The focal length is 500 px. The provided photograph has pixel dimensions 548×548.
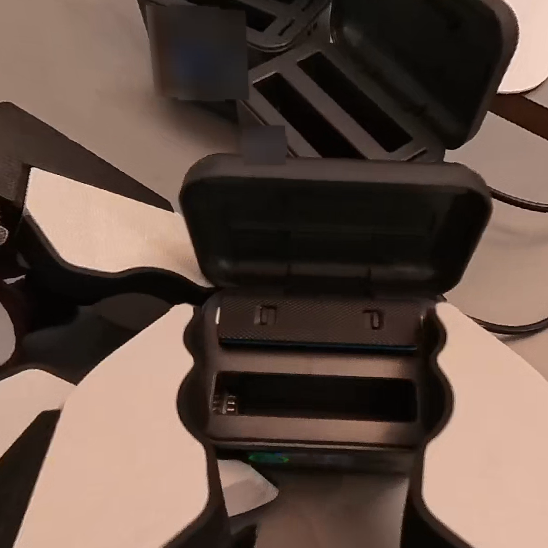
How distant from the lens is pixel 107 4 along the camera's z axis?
12.19 inches

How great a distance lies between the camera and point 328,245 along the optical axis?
5.60 inches

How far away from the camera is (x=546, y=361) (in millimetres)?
183

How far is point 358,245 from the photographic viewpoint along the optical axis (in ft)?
0.463

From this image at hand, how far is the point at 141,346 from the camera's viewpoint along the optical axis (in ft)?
0.359

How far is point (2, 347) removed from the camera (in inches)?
5.39

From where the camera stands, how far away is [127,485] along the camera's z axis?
0.074 m

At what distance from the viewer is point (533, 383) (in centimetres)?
9.1

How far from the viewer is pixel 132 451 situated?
0.264ft
